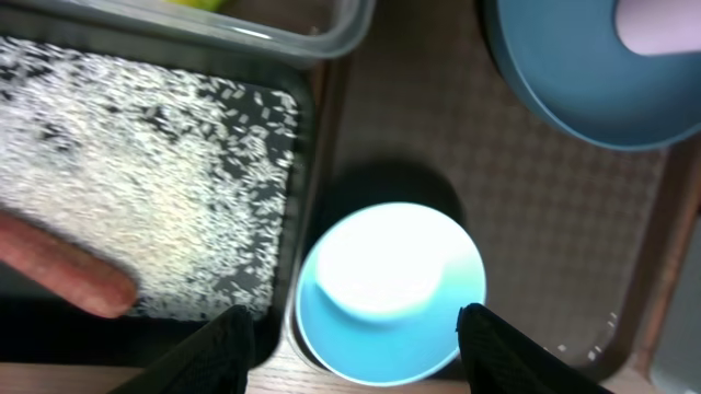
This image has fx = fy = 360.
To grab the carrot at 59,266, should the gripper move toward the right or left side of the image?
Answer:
Left
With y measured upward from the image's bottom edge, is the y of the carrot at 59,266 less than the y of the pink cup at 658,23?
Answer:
Yes
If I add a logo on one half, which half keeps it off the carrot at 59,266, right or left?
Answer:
Right
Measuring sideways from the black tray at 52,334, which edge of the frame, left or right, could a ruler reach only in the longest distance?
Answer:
Right
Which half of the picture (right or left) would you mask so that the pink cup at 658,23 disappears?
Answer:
Right
